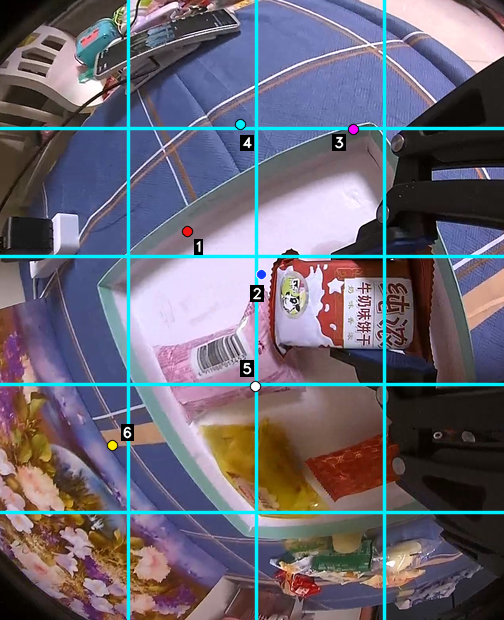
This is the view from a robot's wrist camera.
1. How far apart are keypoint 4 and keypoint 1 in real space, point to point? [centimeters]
Roughly 9.4 centimetres
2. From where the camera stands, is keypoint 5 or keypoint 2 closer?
Keypoint 5
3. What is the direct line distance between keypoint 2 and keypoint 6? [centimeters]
Roughly 32.0 centimetres
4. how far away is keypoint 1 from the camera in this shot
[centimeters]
Roughly 16.3 centimetres
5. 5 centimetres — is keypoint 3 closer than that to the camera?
No
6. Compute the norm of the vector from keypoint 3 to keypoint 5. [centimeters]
Roughly 15.8 centimetres
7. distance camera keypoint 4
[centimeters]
Roughly 14.7 centimetres
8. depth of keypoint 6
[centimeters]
Roughly 26.8 centimetres
